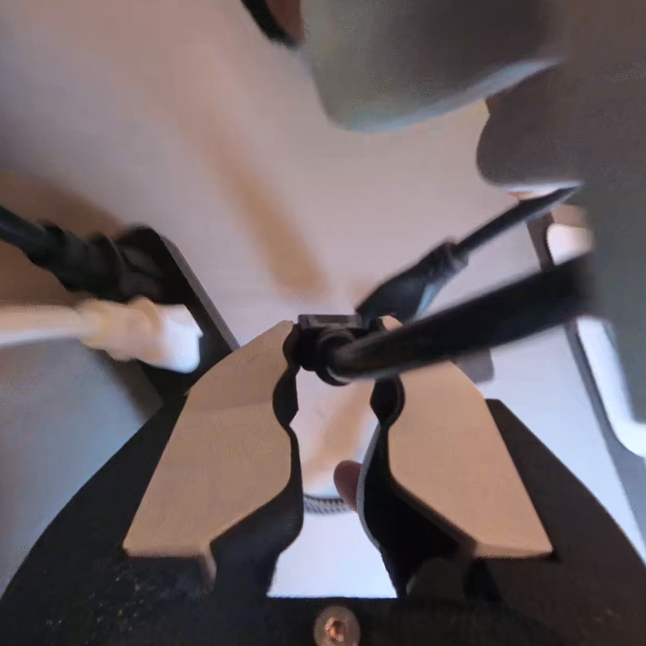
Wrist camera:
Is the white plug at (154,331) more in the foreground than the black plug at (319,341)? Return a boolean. False
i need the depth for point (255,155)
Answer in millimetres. ~279 millimetres.
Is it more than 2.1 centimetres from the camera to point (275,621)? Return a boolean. True
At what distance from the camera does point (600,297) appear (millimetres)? ~34 millimetres.
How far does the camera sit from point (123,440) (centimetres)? ~18.6 centimetres.
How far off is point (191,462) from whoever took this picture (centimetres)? ~7.5 centimetres.
